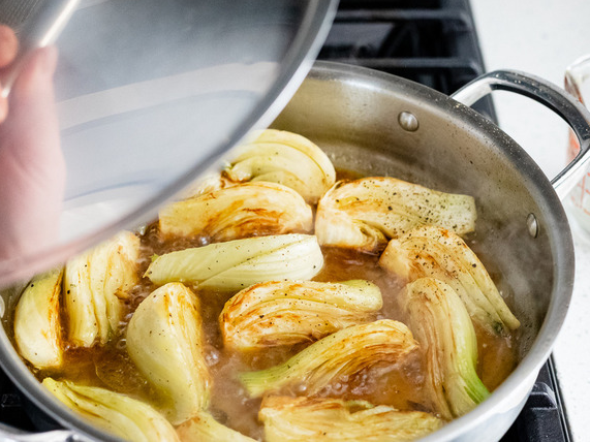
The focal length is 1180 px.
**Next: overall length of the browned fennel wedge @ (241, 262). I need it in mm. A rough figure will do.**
Approximately 94 mm

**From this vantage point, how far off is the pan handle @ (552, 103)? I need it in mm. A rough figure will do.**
Approximately 634 mm

